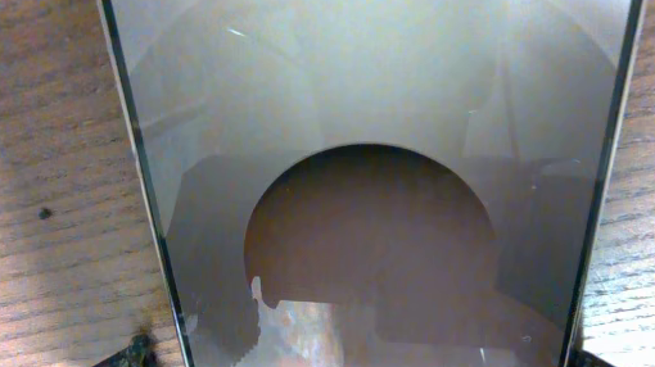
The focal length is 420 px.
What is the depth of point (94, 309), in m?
0.09
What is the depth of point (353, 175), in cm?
6.9
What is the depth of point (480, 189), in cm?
7.0
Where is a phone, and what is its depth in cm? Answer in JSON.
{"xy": [373, 132], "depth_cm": 6.6}
